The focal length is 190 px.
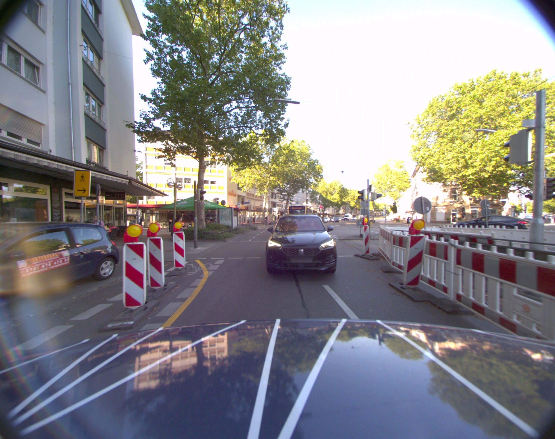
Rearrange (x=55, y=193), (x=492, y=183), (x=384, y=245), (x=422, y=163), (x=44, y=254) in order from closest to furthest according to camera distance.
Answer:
(x=44, y=254), (x=384, y=245), (x=55, y=193), (x=422, y=163), (x=492, y=183)

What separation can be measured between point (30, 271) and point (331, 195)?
7374cm

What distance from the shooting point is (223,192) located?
3423 centimetres

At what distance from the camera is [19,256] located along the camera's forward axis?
397 cm

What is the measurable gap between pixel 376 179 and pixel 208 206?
54941 mm

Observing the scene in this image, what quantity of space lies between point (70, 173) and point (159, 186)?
25996 mm

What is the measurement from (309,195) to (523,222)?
6326cm

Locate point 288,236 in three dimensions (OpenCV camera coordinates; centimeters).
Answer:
(30, 43, 571)

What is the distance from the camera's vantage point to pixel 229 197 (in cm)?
3507

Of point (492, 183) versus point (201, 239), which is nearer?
point (201, 239)

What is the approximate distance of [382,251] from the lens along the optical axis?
672cm

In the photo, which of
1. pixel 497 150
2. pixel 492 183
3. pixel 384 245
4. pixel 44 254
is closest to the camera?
pixel 44 254

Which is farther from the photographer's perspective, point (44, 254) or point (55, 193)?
point (55, 193)

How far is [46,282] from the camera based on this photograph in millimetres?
3706

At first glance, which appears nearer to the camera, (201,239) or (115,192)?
(201,239)

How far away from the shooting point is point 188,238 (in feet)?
40.6

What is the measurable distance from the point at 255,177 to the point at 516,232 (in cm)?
2762

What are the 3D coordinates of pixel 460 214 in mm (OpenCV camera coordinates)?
(36993, -1486, 39689)

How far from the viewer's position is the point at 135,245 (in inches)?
448

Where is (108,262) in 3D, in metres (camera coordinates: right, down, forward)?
(-4.53, 1.08, 5.19)

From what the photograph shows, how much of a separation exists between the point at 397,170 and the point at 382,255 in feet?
179

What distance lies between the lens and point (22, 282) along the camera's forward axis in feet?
10.9

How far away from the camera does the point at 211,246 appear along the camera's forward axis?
434 inches
